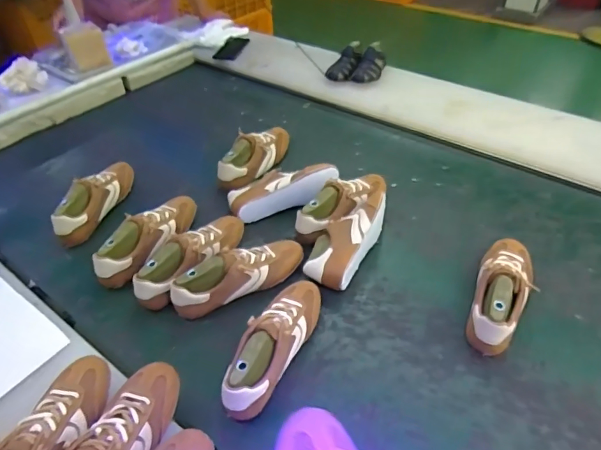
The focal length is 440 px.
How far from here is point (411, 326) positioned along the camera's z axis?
27.96 inches

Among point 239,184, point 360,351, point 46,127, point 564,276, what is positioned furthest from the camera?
point 46,127

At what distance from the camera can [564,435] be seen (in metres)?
0.584

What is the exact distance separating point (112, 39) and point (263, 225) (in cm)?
103.6

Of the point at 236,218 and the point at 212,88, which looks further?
the point at 212,88

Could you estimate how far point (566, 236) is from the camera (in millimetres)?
859

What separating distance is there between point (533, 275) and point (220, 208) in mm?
649

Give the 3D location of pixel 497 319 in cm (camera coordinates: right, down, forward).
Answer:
(28.3, 13.5, 63.1)

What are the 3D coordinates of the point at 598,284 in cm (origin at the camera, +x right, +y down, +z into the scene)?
(52.4, 10.5, 77.4)

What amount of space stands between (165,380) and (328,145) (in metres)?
0.721

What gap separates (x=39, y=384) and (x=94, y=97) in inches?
35.61

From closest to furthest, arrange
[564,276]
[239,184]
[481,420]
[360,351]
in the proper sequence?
1. [481,420]
2. [360,351]
3. [564,276]
4. [239,184]

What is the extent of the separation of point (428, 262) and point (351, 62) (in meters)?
0.710

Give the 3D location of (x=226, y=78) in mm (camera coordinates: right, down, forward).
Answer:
(-230, -452, 1359)

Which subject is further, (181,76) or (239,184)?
(181,76)

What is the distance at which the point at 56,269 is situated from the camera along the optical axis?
829 mm

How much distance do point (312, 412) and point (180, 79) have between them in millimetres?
1228

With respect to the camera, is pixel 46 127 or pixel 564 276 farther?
pixel 46 127

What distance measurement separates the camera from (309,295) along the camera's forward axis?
0.712 meters

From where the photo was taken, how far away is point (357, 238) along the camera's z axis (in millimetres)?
767

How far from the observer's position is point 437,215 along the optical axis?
92.0 cm

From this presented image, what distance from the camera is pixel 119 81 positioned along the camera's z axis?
1.311m

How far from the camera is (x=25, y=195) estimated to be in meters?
1.219
